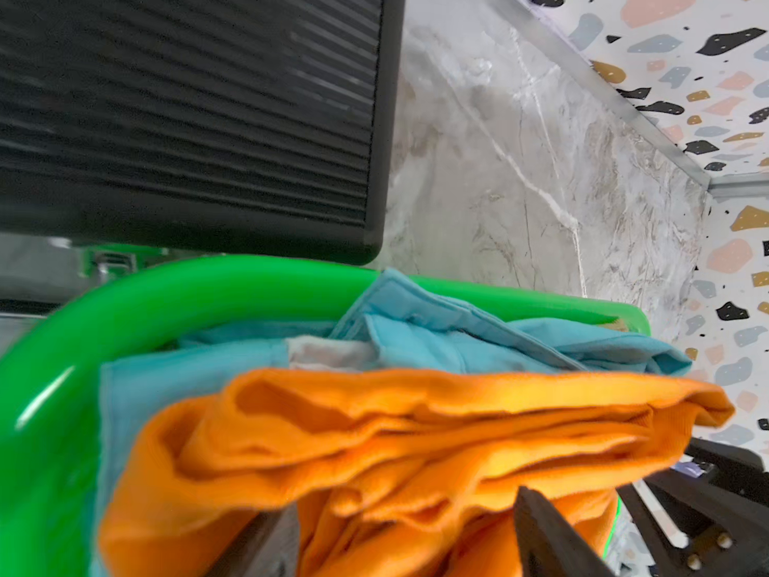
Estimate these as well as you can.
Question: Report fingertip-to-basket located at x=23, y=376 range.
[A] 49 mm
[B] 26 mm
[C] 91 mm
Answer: [C] 91 mm

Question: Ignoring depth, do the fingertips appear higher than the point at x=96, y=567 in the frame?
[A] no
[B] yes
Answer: [B] yes

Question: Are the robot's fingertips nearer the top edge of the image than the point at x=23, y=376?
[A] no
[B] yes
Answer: [A] no

